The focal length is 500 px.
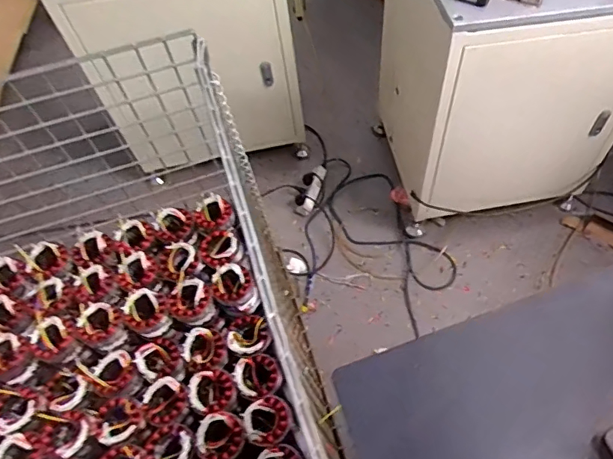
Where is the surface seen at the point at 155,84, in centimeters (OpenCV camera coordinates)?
(-26.0, -25.3, 89.2)

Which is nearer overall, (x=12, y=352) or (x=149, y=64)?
(x=149, y=64)

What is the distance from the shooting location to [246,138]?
156.4cm

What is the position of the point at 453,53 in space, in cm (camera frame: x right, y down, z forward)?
(30.3, -36.1, 99.0)

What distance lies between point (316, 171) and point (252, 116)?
296 millimetres

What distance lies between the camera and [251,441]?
91.9 cm

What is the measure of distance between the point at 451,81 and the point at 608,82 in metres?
0.40

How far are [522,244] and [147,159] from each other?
1.10 metres

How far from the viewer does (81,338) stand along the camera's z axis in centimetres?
103.2

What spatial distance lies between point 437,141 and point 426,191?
185 mm

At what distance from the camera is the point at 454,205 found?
142.4 centimetres

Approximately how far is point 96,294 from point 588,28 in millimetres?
1157

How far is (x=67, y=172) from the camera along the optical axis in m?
1.01

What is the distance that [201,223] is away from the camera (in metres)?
1.15

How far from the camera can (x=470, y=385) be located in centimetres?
51.8

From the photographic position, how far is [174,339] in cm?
107.9

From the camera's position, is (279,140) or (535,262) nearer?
(535,262)

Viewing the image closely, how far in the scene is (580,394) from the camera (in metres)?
0.50

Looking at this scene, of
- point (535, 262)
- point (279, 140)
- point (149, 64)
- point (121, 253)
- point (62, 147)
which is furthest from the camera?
point (279, 140)

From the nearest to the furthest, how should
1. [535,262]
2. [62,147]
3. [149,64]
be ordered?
[149,64] < [62,147] < [535,262]

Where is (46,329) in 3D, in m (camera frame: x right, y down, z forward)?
(-0.519, 0.201, 1.057)

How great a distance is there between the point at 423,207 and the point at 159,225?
2.344 ft

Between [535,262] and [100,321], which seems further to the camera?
[535,262]
